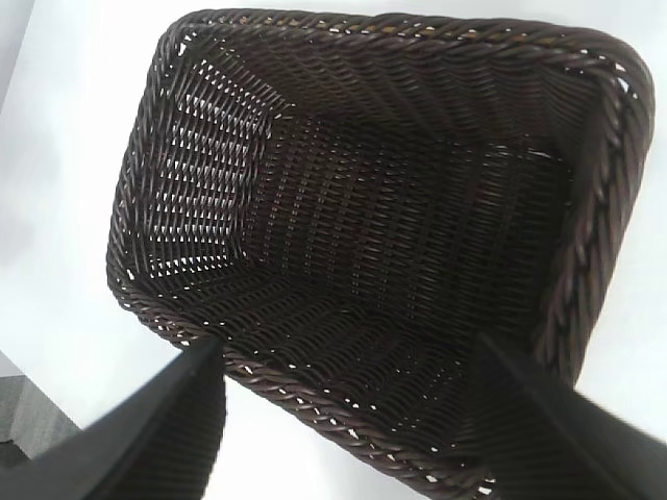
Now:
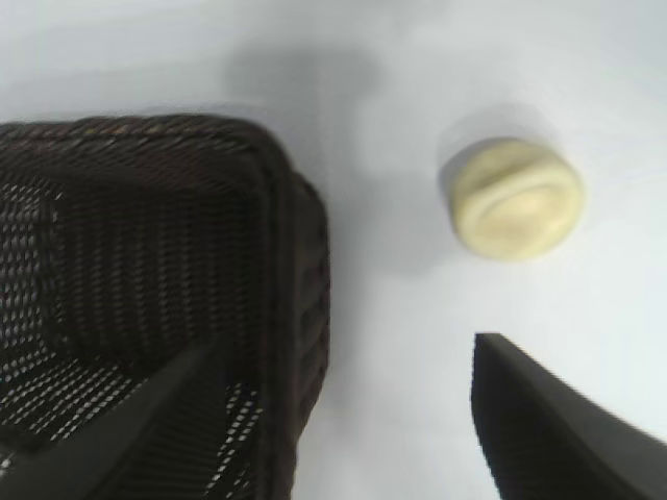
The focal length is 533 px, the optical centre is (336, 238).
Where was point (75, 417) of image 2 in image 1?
[256, 323]
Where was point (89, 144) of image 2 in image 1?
[387, 40]
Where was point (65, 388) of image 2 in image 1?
[244, 295]
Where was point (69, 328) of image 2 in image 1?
[253, 243]
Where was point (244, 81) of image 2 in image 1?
hidden
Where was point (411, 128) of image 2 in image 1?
out of view
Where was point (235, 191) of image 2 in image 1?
[470, 146]
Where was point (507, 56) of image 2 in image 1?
out of view
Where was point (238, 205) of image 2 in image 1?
[469, 162]
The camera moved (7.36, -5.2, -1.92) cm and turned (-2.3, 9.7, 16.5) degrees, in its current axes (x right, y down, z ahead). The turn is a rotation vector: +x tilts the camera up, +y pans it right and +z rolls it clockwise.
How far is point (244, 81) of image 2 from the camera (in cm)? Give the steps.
Same point in image 1: hidden, so can't triangulate
Depth by eye ≈ 36.0 cm
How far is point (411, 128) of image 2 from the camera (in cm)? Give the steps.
Same point in image 1: out of view, so can't triangulate
Depth by eye ≈ 31.7 cm
